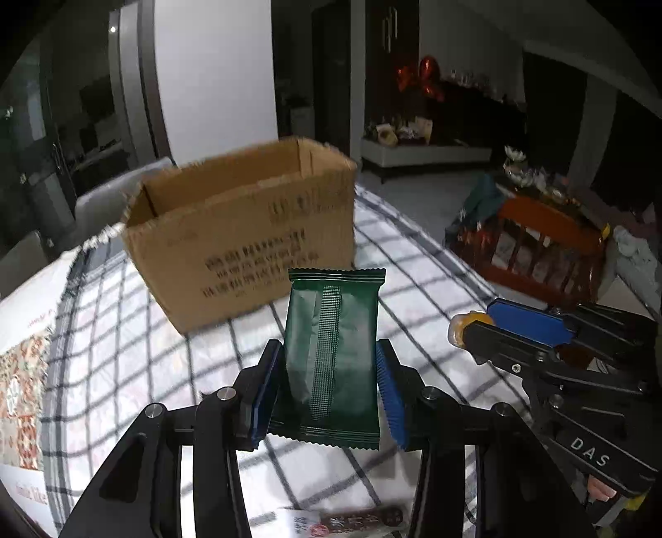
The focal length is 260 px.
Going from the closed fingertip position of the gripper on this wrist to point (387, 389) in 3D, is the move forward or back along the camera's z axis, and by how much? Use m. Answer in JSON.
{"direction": "back", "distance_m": 0.039}

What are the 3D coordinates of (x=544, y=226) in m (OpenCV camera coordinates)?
(0.472, -0.119, 0.397)

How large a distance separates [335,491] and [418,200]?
220.0cm

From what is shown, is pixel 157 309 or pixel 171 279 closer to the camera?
pixel 171 279

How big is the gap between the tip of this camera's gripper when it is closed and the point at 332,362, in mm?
18

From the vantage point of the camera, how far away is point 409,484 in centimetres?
15.5

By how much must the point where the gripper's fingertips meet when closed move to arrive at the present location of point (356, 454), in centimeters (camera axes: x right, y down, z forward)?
(2.4, 11.2, 5.0)

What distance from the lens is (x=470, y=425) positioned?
0.208 ft

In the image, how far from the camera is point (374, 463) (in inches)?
6.80

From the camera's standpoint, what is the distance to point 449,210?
6.349ft

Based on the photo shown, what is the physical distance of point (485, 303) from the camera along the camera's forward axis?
0.293 metres

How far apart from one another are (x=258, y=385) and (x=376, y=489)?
16.6cm

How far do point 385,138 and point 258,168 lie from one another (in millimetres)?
2062

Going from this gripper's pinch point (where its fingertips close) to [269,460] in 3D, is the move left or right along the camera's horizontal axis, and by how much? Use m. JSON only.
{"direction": "left", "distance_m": 0.050}

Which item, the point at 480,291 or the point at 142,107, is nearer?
the point at 480,291

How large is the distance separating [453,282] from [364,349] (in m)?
0.262

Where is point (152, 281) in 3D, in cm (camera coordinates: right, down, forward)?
(-16.4, 0.0, 19.7)

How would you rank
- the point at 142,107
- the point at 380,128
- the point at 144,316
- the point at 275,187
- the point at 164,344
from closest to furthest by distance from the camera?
the point at 275,187 < the point at 164,344 < the point at 144,316 < the point at 142,107 < the point at 380,128

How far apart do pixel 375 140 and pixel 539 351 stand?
2.413m

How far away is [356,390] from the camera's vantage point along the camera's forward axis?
105 mm

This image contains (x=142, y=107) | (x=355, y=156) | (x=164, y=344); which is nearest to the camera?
(x=164, y=344)

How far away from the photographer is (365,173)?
2.446m

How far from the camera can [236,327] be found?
0.276m

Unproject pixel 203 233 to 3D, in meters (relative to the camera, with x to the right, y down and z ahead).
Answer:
(-0.106, -0.041, 0.197)

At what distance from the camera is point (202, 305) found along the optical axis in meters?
0.247

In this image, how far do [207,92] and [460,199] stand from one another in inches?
87.66

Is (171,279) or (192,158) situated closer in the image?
(171,279)
